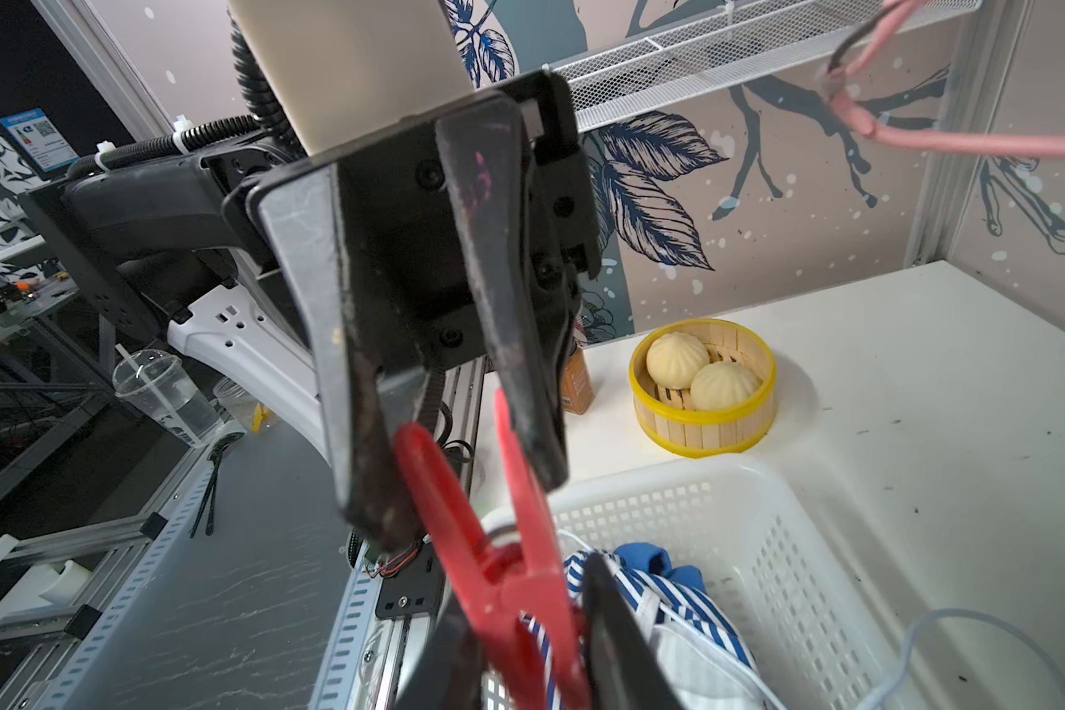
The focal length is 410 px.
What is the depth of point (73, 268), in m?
0.312
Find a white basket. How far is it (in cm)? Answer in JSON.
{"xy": [715, 508], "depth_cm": 35.8}
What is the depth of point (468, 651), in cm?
7.1
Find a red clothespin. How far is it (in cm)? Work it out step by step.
Pixel: (498, 582)
Edge pixels: (452, 585), (556, 542)
Apparent size = sqrt((556 - 452)^2 + (585 - 542)^2) = 113 px
Physical size: about 2.0 cm
Distance = focal length * physical size / apparent size = 410 * 2.0 / 113 = 7.3 cm
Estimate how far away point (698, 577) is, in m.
0.334
